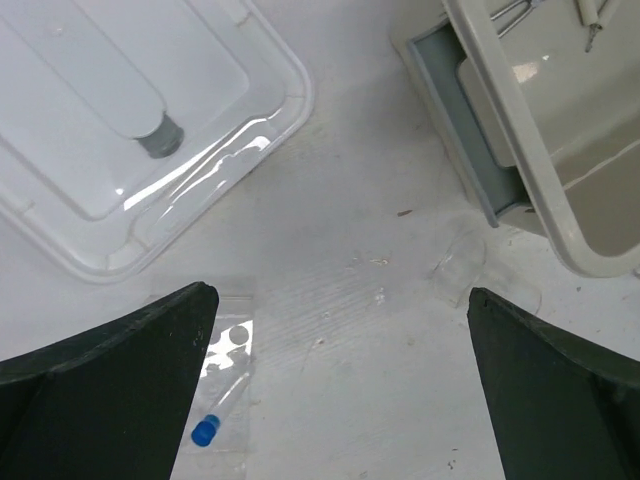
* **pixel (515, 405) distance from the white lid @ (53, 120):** 32.2cm
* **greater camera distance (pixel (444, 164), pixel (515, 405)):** pixel (444, 164)
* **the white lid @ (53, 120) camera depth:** 30.0cm
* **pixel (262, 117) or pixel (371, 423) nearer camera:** pixel (262, 117)
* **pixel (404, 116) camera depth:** 33.4cm
